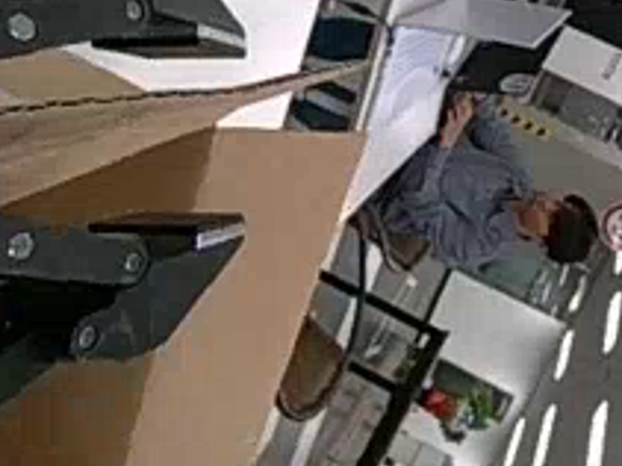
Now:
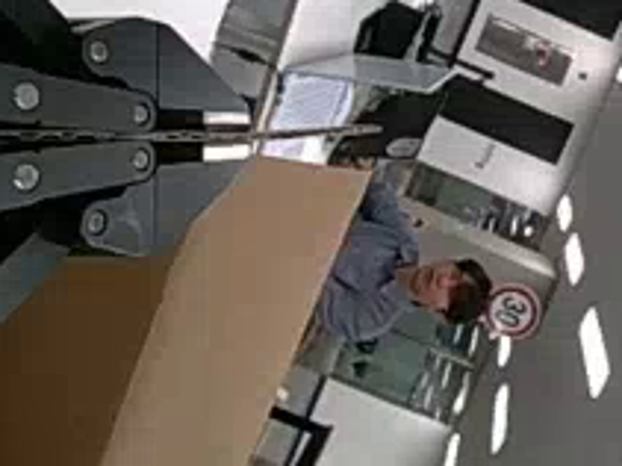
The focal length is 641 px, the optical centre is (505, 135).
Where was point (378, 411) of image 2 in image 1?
[498, 304]
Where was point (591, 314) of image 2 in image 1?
out of view
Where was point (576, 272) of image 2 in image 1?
out of view
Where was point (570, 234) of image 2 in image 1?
out of view
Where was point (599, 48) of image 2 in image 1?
out of view
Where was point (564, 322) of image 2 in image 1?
out of view
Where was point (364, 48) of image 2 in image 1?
out of view
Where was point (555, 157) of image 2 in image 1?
out of view
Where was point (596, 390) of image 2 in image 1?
out of view
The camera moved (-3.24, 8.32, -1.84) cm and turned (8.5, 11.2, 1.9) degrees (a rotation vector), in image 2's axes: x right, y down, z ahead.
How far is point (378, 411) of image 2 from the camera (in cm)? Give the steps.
Match in image 1: (498, 304)
Lens distortion: small
Corrected for the turn = (498, 304) rotated by (-8.5, -11.2, -1.9) degrees = (375, 418)
Disparity in y = 418 − 411 = 7 px, too small to triangulate
Depth ≈ 1005.4 cm
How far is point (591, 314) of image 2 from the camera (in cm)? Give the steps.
Match in image 1: out of view, so can't triangulate
Depth ≈ 611.2 cm
